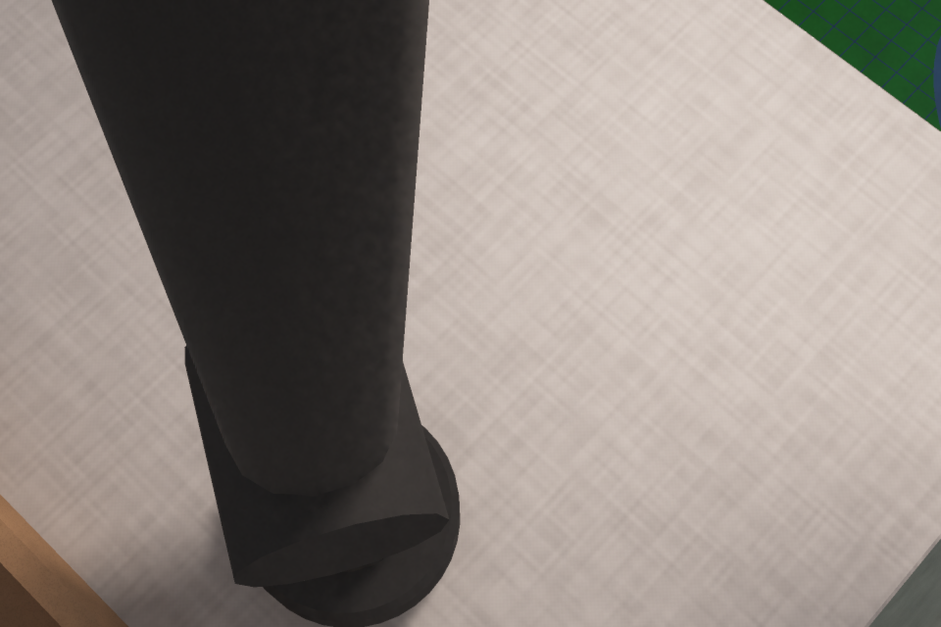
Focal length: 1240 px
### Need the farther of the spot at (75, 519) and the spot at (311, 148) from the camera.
The more distant is the spot at (75, 519).

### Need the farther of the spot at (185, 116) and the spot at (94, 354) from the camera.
The more distant is the spot at (94, 354).

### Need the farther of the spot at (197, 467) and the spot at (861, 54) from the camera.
The more distant is the spot at (861, 54).

